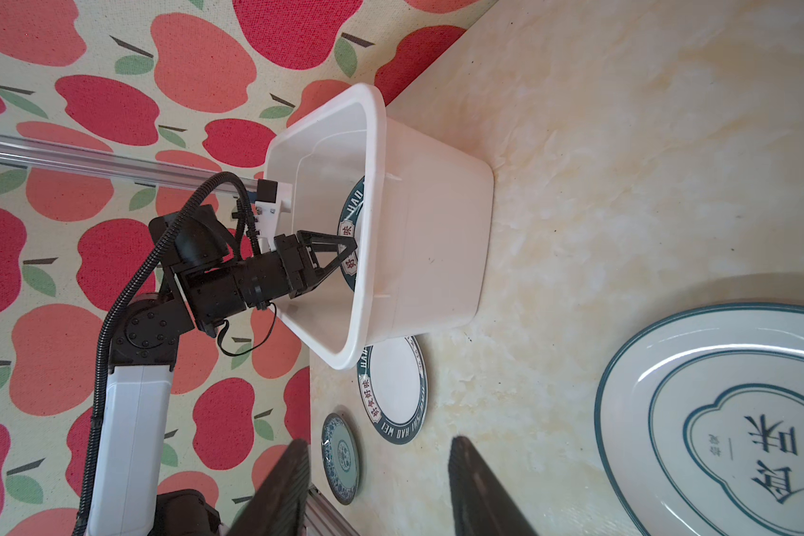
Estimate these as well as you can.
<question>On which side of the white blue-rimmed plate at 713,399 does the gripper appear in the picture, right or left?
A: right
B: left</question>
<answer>B</answer>
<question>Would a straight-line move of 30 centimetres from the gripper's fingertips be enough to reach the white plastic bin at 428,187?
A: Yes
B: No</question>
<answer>A</answer>
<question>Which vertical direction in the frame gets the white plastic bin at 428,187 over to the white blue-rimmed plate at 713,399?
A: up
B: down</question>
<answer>B</answer>
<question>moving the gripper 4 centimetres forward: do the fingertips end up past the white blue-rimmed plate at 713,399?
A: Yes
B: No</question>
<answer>B</answer>
